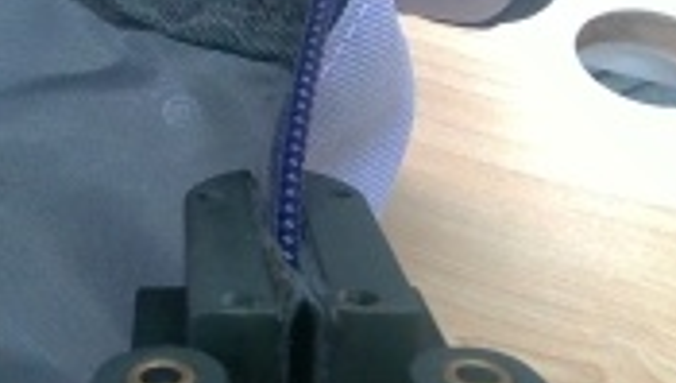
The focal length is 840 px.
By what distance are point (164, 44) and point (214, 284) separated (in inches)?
2.52

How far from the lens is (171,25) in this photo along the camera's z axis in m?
0.14

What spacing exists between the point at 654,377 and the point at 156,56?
16.1 cm

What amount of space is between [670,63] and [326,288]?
10.56 inches

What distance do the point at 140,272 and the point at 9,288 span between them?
0.057ft

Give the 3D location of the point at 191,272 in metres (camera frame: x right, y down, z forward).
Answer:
(-0.014, 0.008, 0.081)

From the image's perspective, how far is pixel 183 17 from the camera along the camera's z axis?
13.6 centimetres

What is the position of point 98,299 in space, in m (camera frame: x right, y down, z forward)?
(-0.031, 0.014, 0.107)

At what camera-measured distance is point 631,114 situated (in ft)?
0.95

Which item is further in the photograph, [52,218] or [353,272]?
[52,218]

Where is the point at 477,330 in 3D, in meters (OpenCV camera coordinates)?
(0.036, 0.037, 0.232)

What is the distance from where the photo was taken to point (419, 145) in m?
0.28

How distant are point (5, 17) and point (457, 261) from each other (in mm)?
151

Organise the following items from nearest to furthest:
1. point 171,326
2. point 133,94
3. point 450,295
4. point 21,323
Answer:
point 171,326, point 21,323, point 133,94, point 450,295

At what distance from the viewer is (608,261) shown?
252 millimetres

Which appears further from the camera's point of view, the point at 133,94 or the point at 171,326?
the point at 133,94

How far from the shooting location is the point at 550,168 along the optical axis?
0.27 meters

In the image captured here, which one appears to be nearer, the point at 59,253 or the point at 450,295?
the point at 59,253

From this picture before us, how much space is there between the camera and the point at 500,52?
0.31 meters

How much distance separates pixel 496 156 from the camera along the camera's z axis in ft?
0.90

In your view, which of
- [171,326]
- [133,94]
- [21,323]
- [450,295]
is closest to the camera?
[171,326]

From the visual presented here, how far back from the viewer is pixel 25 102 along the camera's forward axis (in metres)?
0.12

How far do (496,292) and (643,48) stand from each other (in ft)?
0.42
